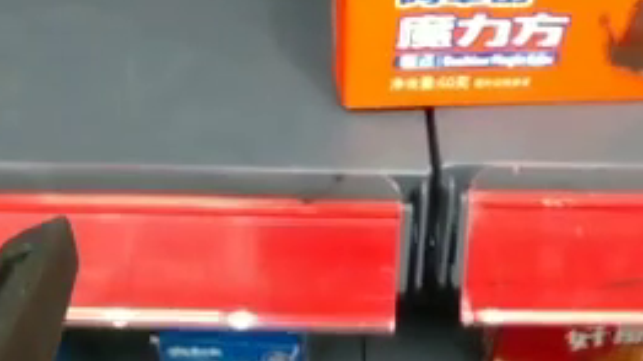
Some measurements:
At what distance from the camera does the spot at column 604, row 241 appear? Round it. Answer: ~9 inches
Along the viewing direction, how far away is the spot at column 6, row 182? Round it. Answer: ~10 inches
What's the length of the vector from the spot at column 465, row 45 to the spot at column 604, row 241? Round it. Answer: ~3 inches
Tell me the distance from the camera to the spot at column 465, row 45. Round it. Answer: ~10 inches
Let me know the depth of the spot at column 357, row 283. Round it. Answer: ~9 inches
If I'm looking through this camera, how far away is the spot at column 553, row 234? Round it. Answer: ~9 inches
